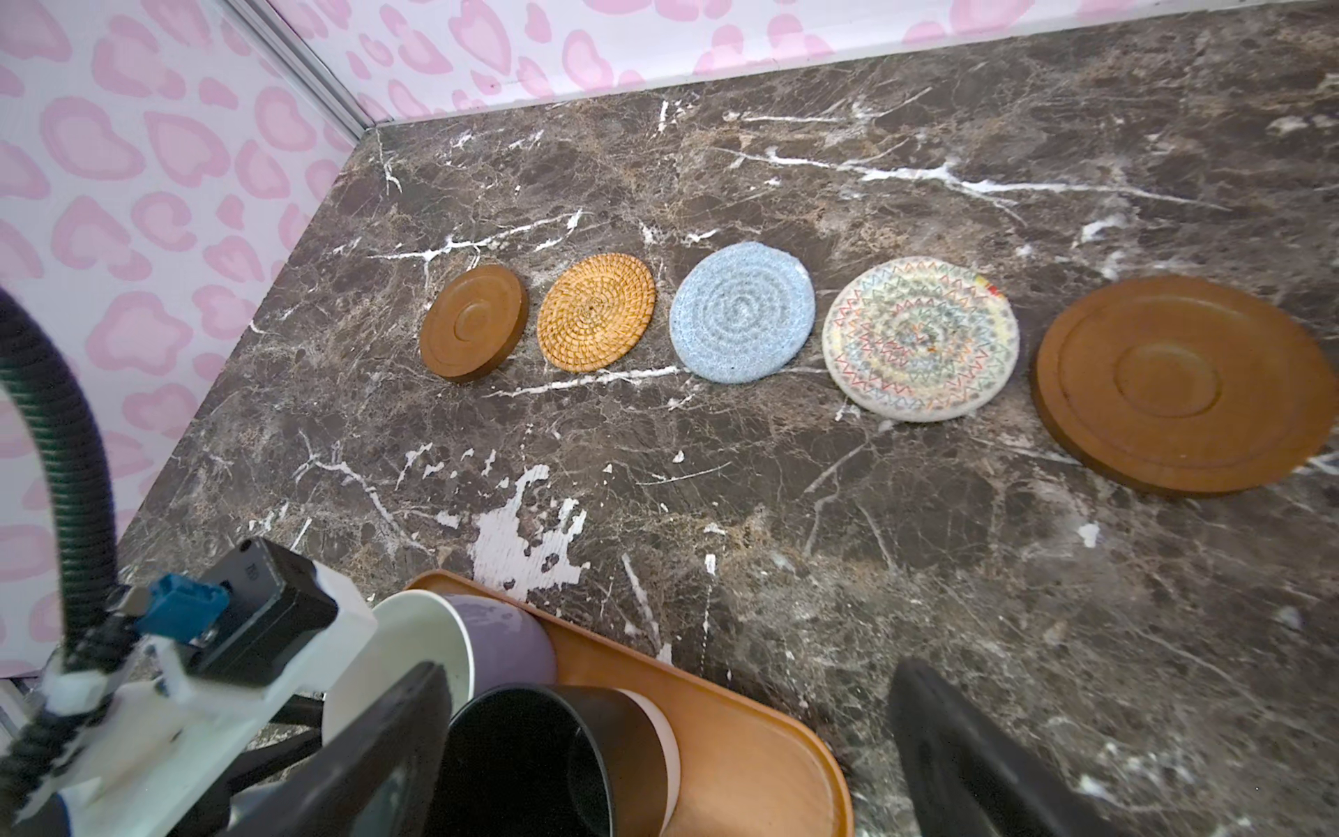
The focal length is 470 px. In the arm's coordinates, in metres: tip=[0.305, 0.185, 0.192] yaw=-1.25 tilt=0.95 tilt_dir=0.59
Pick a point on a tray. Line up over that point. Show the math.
Tray: at (764, 782)
Where the gripper would land: (780, 665)
Gap right in the picture: about -0.012 m
Gap up in the picture: about -0.050 m
Picture right, in the arm's axes = (cos(yaw), sin(yaw)) = (cos(-1.25), sin(-1.25)) = (0.315, -0.949)
Picture up, in the arm's axes = (-sin(yaw), cos(yaw)) = (0.949, 0.315)
Move = gap right * picture right + gap up * picture up = -0.012 * (0.315, -0.949) + (-0.050) * (0.949, 0.315) = (-0.051, -0.004) m
Goal = tip + move = (0.305, 0.185) + (-0.051, -0.004) = (0.254, 0.181) m
Distance to move = sqrt((-0.051)^2 + (-0.004)^2) = 0.051 m
Lined up before moving (within 0.02 m)? 0.051 >= 0.02, so no
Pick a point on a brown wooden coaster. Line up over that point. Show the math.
Brown wooden coaster: at (471, 329)
Where the gripper would land: (780, 665)
Gap right in the picture: about -0.243 m
Gap up in the picture: about 0.252 m
Picture right, in the arm's axes = (cos(yaw), sin(yaw)) = (cos(-1.25), sin(-1.25)) = (0.315, -0.949)
Picture up, in the arm's axes = (-sin(yaw), cos(yaw)) = (0.949, 0.315)
Move = gap right * picture right + gap up * picture up = -0.243 * (0.315, -0.949) + 0.252 * (0.949, 0.315) = (0.163, 0.310) m
Goal = tip + move = (0.305, 0.185) + (0.163, 0.310) = (0.468, 0.495) m
Distance to move = sqrt(0.163^2 + 0.310^2) = 0.350 m
Lined up before moving (within 0.02 m)? 0.350 >= 0.02, so no
